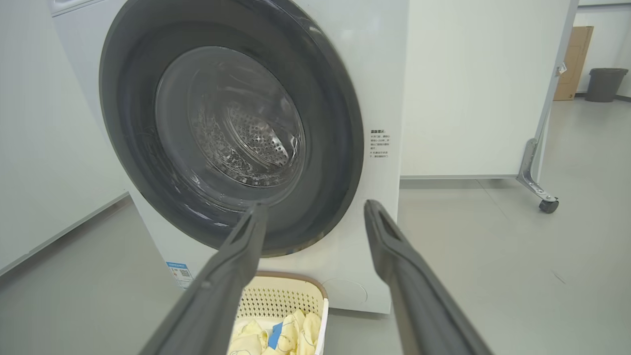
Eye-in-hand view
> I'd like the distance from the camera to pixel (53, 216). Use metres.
~0.959 metres
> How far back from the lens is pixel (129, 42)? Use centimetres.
~37.7 centimetres
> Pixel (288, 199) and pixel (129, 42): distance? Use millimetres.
~361 millimetres
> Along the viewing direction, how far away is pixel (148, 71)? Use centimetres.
~41.2 centimetres
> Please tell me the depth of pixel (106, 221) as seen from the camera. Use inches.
~45.6 inches
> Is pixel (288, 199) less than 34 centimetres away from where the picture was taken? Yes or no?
no
